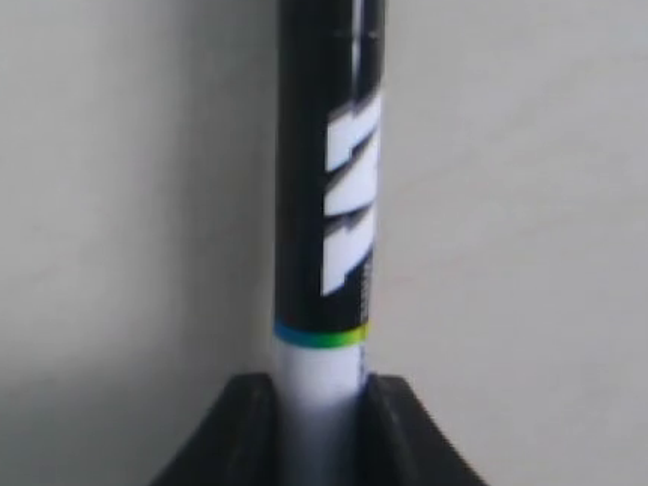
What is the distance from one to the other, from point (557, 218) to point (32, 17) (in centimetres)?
8.9

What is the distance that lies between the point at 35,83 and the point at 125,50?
0.015 m

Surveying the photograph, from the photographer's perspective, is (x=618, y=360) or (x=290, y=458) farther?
(x=618, y=360)

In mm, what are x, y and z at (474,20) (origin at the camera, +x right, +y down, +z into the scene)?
(23, -34, 112)

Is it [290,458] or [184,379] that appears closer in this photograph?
[290,458]

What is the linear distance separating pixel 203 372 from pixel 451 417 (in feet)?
0.150

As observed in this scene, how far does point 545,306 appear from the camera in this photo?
0.421 ft

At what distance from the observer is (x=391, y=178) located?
0.396ft

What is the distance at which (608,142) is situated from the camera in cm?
11.8

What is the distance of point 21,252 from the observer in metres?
0.125

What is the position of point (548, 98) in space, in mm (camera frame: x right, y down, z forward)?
(35, -23, 116)

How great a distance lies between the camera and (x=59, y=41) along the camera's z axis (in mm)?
113

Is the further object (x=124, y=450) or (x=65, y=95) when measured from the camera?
(x=124, y=450)

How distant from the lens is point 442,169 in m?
0.120

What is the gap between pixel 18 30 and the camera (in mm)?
113

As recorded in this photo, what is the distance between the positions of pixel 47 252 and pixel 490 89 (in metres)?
0.078

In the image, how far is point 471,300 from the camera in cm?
12.8

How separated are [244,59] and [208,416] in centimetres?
5.4

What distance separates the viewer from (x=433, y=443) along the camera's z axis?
3.72 inches

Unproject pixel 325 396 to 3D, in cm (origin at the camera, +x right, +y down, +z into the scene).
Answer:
(0.0, 2.2, 10.4)

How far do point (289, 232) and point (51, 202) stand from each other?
4.6 cm
